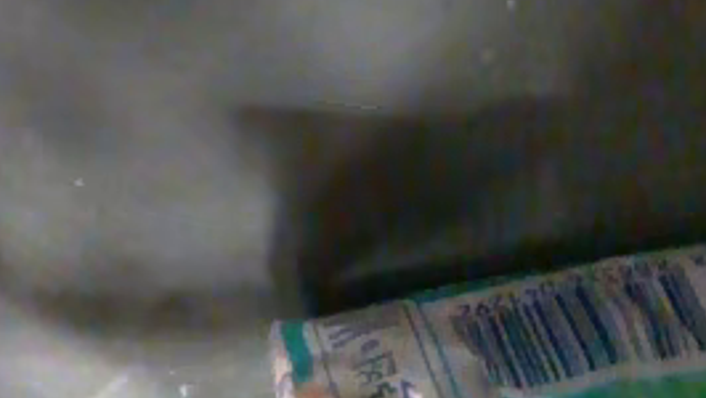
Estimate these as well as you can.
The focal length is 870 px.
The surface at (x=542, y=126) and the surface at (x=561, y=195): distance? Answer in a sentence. Taking depth into account, the surface at (x=542, y=126) and the surface at (x=561, y=195) are 9mm apart.
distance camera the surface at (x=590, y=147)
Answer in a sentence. The camera depth at the surface at (x=590, y=147) is 91mm.
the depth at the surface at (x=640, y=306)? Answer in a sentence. The surface at (x=640, y=306) is at a depth of 90mm.
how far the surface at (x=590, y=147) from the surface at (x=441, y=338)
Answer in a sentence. Measured point to point, the surface at (x=590, y=147) and the surface at (x=441, y=338) are 25mm apart.
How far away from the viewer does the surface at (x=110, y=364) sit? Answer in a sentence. The distance between the lens and the surface at (x=110, y=364) is 107mm.
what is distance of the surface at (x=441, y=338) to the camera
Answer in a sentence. Looking through the camera, the surface at (x=441, y=338) is about 91mm away.
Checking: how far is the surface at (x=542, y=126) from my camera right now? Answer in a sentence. Along the camera's viewing axis, the surface at (x=542, y=126) is 89mm out.
